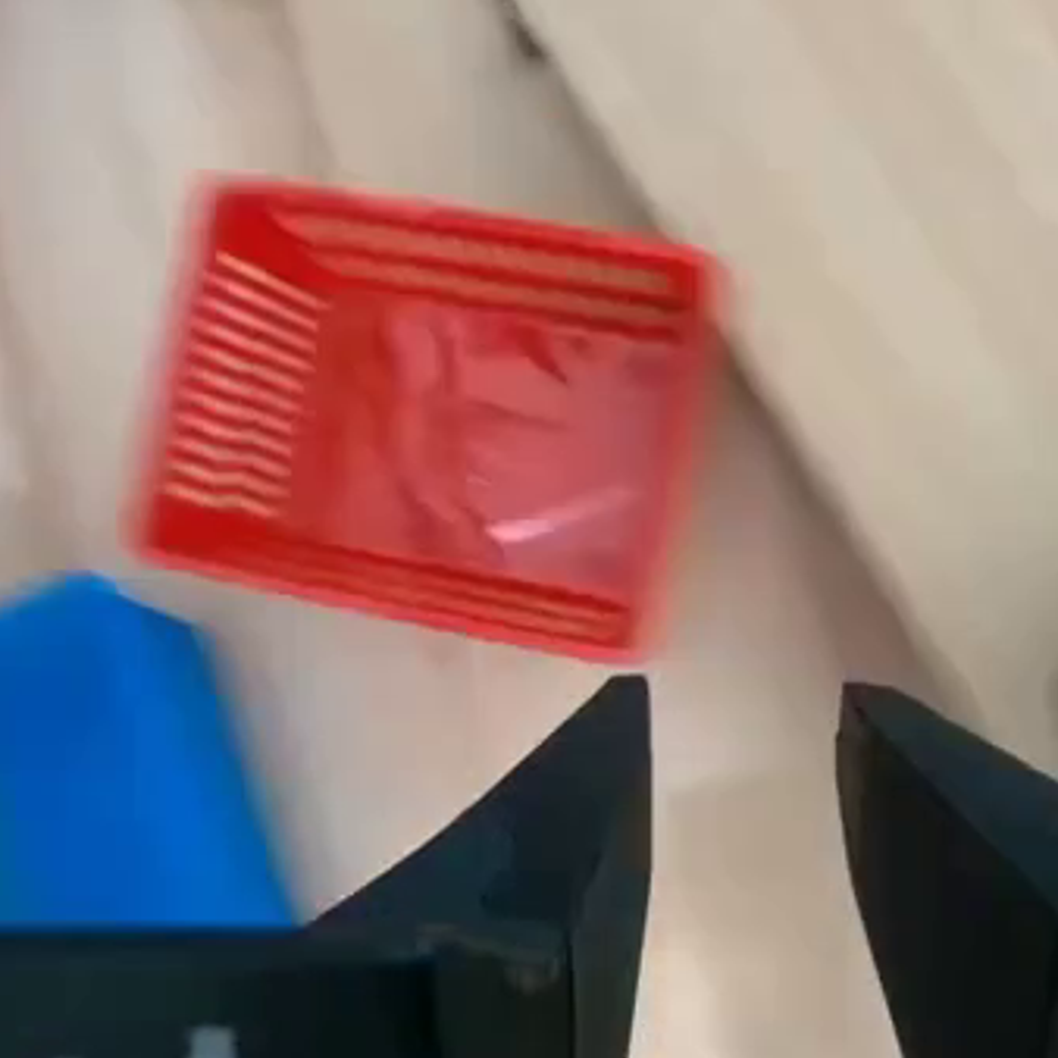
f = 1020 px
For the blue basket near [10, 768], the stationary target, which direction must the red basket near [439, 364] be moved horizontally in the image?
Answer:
left
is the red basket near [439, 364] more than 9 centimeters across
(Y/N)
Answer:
Y.
